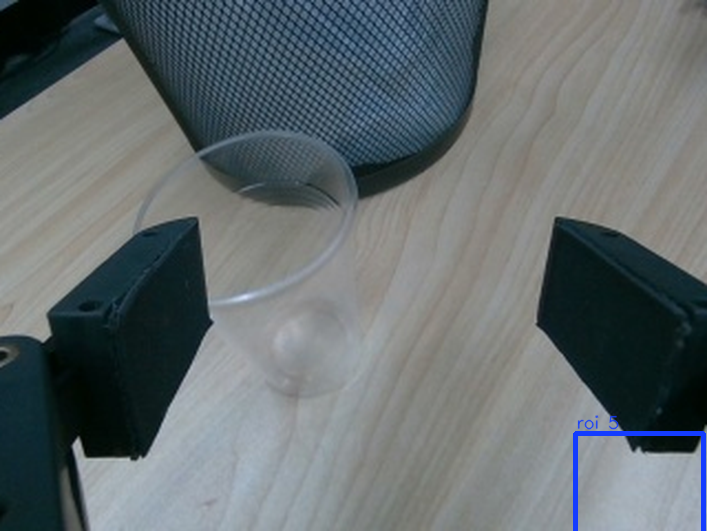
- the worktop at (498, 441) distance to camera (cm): 18.6
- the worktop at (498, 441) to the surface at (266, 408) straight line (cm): 9.6
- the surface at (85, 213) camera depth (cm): 29.6
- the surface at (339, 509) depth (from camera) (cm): 17.9
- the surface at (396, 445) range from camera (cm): 18.9
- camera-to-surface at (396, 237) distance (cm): 25.0
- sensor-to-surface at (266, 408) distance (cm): 20.6
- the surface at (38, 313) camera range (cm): 25.4
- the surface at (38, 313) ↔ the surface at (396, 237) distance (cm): 19.5
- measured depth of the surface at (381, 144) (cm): 25.4
